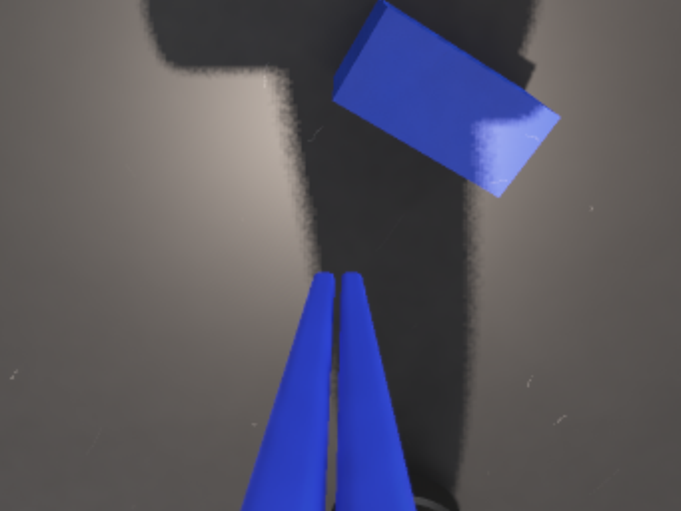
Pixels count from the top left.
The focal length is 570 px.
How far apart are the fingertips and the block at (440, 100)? About 9.2 centimeters.
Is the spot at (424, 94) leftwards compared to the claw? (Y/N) N.
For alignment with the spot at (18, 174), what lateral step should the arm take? 16.5 centimeters to the left.
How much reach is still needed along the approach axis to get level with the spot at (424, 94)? About 7.1 centimeters.
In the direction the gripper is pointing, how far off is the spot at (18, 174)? About 11.9 centimeters.
